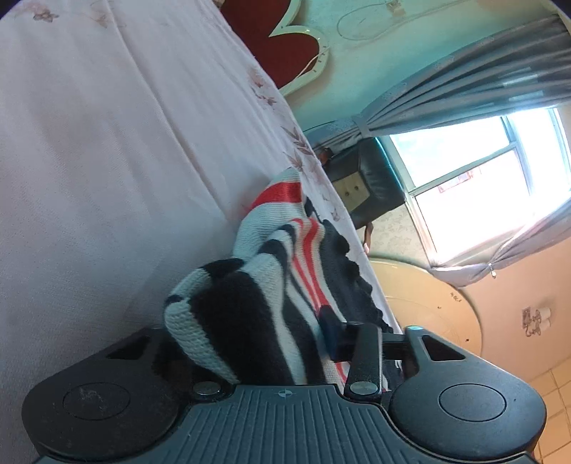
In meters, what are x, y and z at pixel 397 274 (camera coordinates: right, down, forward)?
(0.772, 0.185, 1.727)

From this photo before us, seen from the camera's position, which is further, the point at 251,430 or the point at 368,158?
the point at 368,158

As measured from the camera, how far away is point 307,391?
6.4 centimetres

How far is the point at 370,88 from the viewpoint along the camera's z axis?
4.438 feet

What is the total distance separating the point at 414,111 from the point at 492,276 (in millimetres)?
1220

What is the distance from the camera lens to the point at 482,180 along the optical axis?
1.380 metres

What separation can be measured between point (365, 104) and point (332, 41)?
464 millimetres

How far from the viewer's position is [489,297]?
5.145 ft

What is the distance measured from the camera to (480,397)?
0.050 m

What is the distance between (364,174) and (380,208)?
8.97 inches

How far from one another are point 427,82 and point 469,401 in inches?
64.27

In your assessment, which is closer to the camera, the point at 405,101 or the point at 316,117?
the point at 405,101

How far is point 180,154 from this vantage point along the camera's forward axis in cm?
13.6

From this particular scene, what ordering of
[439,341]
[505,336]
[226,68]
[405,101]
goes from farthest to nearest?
1. [505,336]
2. [405,101]
3. [226,68]
4. [439,341]

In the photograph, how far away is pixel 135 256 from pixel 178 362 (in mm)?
49

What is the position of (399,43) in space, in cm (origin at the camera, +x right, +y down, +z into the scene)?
(69.8, -124.3, 116.7)

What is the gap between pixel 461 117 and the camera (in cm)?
114.4

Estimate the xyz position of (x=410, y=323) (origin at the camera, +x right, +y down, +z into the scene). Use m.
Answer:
(0.950, 0.577, 1.816)

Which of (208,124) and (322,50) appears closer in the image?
(208,124)

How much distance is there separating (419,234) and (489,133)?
87.4 centimetres

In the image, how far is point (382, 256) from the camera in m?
1.764

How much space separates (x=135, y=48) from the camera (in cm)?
11.4

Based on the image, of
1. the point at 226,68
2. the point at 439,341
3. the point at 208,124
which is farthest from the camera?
the point at 226,68
